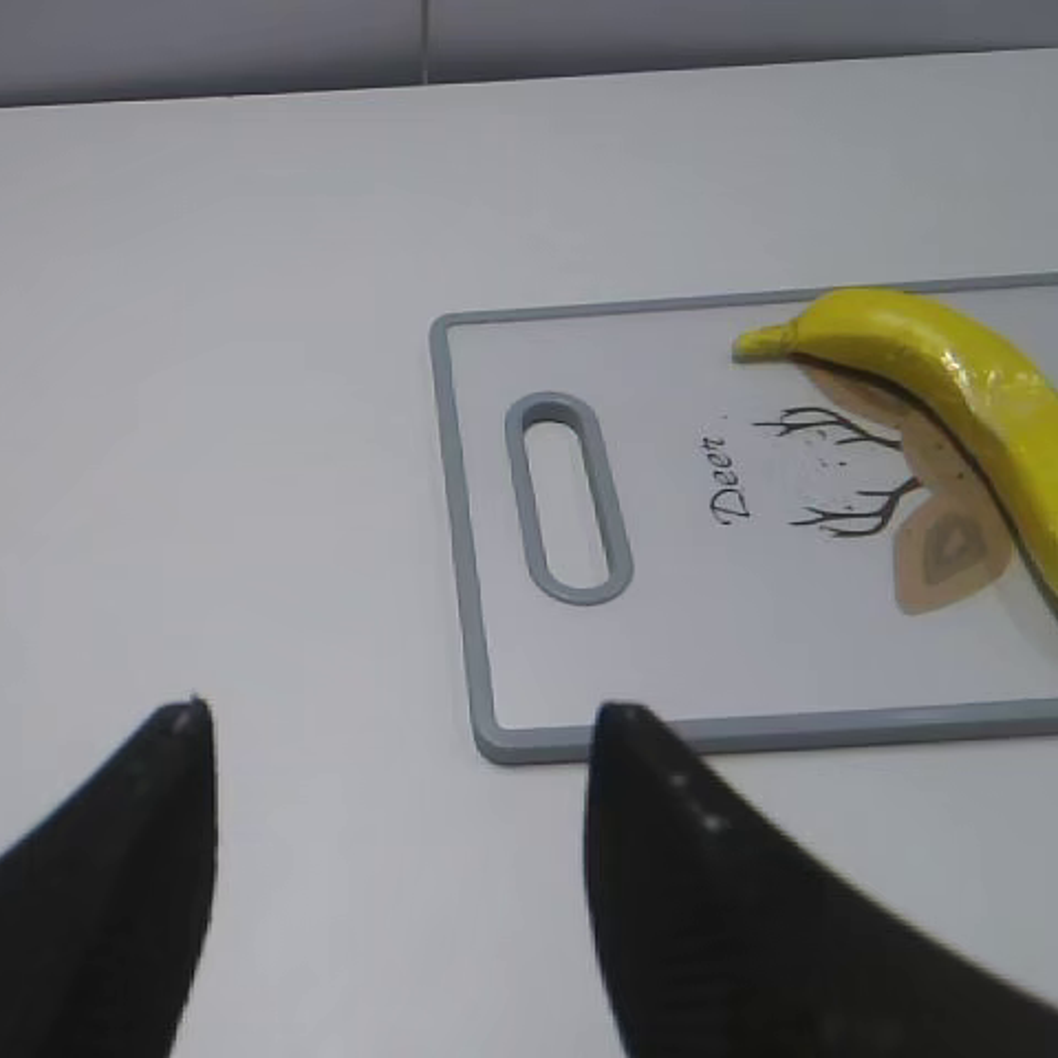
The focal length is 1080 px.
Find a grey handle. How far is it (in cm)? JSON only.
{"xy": [534, 408], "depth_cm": 47.9}
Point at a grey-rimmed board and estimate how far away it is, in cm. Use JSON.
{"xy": [807, 662], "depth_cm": 38.9}
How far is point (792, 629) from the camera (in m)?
0.398
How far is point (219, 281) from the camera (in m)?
0.556
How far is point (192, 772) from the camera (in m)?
0.106
